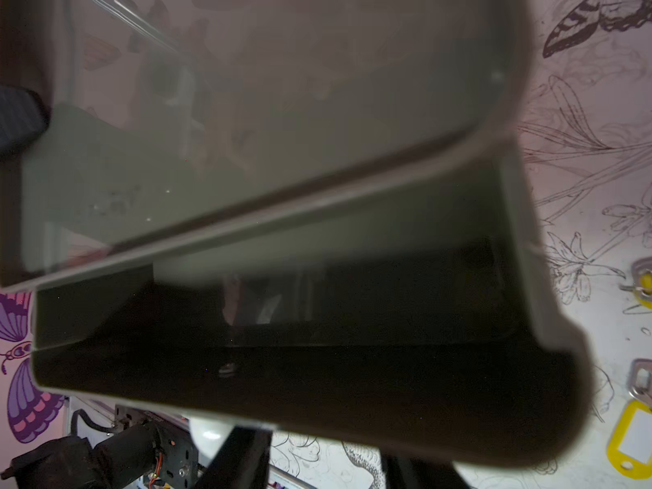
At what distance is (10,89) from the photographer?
94mm

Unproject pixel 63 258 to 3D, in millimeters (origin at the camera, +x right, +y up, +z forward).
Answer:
(-91, -5, 96)

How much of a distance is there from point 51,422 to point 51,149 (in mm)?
751

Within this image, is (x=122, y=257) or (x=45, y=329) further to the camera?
(x=45, y=329)

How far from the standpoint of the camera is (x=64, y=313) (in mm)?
124

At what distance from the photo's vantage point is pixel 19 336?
1.726ft

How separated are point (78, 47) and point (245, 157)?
0.090m

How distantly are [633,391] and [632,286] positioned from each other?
0.063 meters

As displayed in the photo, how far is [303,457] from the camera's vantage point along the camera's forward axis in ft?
0.977

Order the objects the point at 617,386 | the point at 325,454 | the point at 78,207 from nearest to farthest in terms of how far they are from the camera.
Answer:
the point at 78,207, the point at 617,386, the point at 325,454

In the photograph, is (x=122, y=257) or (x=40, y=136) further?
(x=40, y=136)

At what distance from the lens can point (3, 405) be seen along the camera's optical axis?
0.515m

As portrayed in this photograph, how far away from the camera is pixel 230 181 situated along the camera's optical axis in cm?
6.4

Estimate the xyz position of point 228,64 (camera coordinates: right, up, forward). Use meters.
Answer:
(-0.024, 0.042, 0.068)

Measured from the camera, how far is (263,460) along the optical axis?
7.4 centimetres

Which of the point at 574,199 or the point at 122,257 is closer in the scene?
the point at 122,257

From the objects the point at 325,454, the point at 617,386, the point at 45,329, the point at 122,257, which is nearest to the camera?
the point at 122,257

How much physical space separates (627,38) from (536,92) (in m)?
0.055

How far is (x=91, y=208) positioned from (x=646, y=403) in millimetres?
311

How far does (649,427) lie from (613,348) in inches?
1.81

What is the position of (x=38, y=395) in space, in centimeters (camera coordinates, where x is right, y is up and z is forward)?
(-56.6, -27.7, 55.0)

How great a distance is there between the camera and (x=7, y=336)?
514mm

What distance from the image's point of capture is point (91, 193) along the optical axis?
0.090 m
